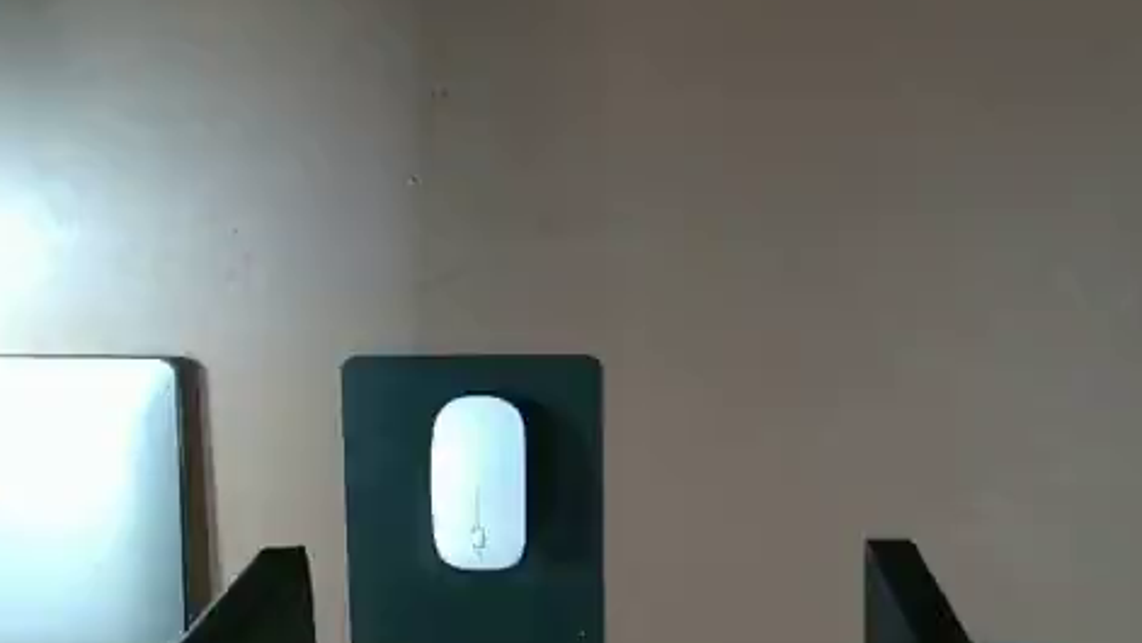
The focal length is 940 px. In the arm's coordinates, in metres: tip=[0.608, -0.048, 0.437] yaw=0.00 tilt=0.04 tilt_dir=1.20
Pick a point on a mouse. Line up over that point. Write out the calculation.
Mouse: pixel (478, 479)
Going straight down, the gripper lands at: (627, 250)
Error right in the image ≈ -0.091 m
Error up in the image ≈ -0.134 m
Image right, in the arm's axes = (cos(yaw), sin(yaw)) = (cos(0.00), sin(0.00)) = (1.000, 0.000)
Image up, in the arm's axes = (-sin(yaw), cos(yaw)) = (0.000, 1.000)
Move = error right * image right + error up * image up = -0.091 * (1.000, 0.000) + (-0.134) * (0.000, 1.000) = (-0.091, -0.134) m
Target = tip + move = (0.608, -0.048) + (-0.091, -0.134) = (0.517, -0.182) m
Distance to move = sqrt((-0.091)^2 + (-0.134)^2) = 0.162 m
Already lined up (within 0.02 m)? 0.162 >= 0.02, so no
